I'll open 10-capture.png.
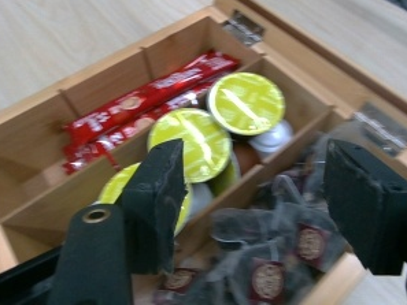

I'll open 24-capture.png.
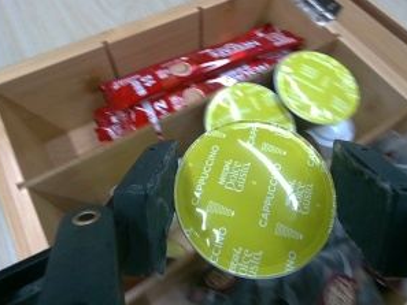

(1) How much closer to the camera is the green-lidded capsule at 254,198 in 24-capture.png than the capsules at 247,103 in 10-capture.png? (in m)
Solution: 0.127 m
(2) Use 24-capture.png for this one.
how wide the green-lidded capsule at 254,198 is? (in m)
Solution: 0.045 m
